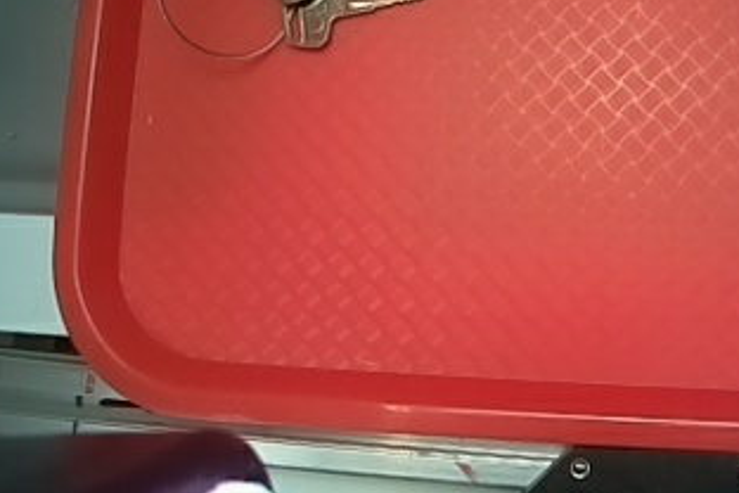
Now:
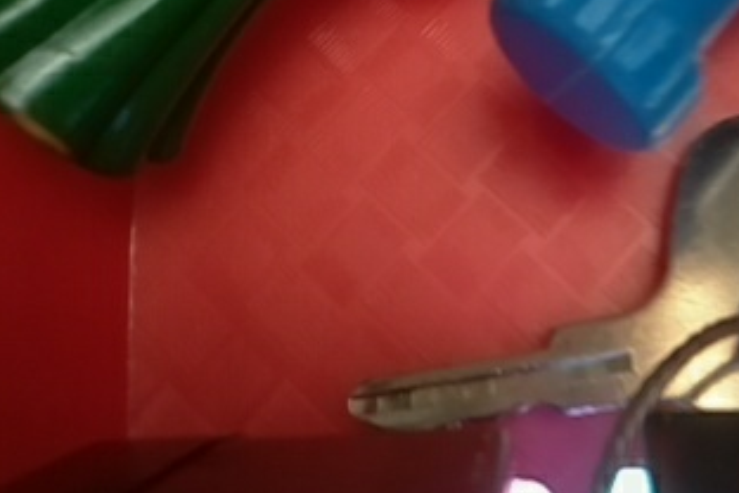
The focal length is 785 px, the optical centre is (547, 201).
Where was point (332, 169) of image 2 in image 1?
out of view
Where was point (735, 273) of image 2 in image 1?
out of view
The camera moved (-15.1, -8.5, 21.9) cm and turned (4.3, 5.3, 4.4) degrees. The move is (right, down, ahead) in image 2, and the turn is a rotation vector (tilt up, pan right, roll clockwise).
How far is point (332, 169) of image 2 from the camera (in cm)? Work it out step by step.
Match in image 1: out of view, so can't triangulate
Depth ≈ 7.8 cm
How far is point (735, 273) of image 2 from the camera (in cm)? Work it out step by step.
Match in image 1: out of view, so can't triangulate
Depth ≈ 7.3 cm
